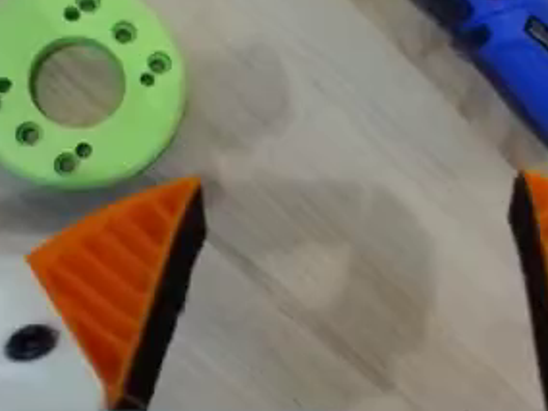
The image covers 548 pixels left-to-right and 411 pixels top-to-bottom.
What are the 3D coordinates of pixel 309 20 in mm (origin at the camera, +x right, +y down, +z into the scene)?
(18, -92, 346)

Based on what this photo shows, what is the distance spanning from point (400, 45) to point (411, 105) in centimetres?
3.2

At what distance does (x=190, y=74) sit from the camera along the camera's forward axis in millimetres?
331

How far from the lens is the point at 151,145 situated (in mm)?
308

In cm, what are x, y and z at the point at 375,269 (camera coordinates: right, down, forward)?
(5.2, 3.2, 36.0)

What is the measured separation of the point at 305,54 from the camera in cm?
34.6

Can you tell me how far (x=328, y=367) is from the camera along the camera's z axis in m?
0.355

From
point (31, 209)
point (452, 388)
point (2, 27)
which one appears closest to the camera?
point (2, 27)

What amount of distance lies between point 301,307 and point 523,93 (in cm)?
15.7

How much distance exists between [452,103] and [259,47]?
0.357 ft

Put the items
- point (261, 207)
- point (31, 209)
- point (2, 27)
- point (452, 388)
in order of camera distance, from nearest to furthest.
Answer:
1. point (2, 27)
2. point (31, 209)
3. point (261, 207)
4. point (452, 388)

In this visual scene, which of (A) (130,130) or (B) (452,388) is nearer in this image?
(A) (130,130)

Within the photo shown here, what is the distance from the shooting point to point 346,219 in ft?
1.164

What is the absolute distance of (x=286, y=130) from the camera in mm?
344

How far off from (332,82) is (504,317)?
0.525ft

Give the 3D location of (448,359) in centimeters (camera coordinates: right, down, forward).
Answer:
(9.3, 8.2, 37.4)

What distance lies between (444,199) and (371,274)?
57 mm

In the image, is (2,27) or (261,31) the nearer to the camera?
(2,27)

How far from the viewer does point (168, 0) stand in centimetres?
32.7

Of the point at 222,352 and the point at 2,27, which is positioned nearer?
the point at 2,27

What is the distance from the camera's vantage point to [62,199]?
318 millimetres

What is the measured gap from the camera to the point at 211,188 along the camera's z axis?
1.102ft

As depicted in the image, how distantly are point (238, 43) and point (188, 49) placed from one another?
24mm
